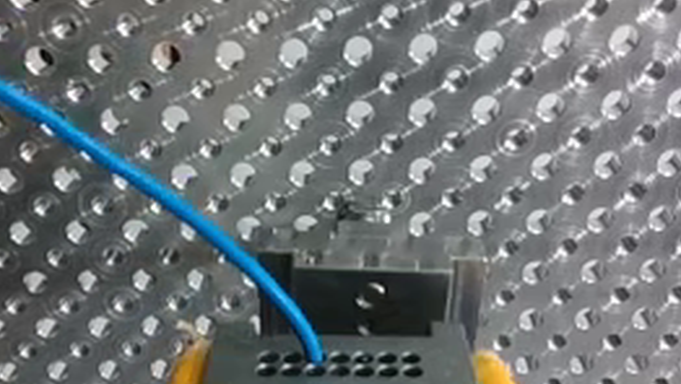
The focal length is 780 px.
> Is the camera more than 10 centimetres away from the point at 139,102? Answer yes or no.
Yes
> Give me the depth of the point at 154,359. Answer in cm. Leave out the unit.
29.6
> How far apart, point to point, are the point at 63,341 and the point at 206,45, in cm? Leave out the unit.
12.7
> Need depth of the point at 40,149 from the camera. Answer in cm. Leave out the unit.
26.3
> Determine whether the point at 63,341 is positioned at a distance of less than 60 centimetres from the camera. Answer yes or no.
Yes
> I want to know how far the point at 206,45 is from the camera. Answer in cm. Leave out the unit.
25.1
